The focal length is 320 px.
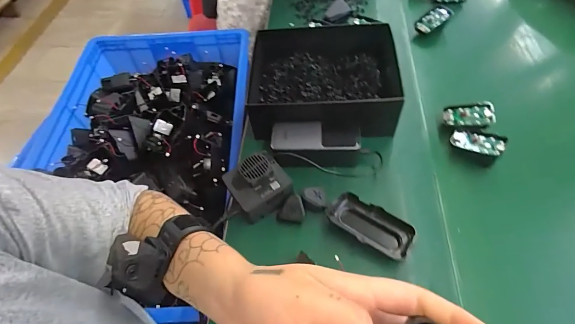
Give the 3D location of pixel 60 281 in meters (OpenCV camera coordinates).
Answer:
(-0.162, 0.085, 0.228)

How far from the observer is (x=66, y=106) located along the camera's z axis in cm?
67.1

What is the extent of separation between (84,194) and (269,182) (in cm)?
21.9

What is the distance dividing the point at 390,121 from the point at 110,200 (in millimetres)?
389

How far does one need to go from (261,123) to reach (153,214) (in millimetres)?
232

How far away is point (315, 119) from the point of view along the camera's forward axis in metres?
0.49

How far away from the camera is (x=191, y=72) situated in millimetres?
737

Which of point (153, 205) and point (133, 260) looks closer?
point (133, 260)

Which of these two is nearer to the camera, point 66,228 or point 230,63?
point 66,228

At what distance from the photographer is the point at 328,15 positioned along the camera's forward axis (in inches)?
26.50

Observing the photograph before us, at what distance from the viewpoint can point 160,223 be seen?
312 mm

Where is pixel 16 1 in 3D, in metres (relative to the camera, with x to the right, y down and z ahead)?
(-1.813, -1.071, 2.136)

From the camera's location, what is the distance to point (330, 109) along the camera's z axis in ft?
1.55

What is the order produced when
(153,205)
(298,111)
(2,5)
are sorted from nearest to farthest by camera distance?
(153,205) < (298,111) < (2,5)

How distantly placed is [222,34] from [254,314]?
736 millimetres

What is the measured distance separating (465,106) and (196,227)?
458 millimetres

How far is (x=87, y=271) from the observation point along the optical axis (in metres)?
0.29

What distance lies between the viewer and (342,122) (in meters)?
0.50

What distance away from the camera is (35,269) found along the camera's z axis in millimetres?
209

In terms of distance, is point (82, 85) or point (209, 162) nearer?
point (209, 162)

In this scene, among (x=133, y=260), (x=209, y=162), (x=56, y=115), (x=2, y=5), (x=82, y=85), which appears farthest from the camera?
(x=2, y=5)

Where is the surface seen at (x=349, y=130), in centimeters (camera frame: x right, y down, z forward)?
(9.8, -5.0, 51.0)

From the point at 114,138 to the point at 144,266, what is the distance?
1.120 ft
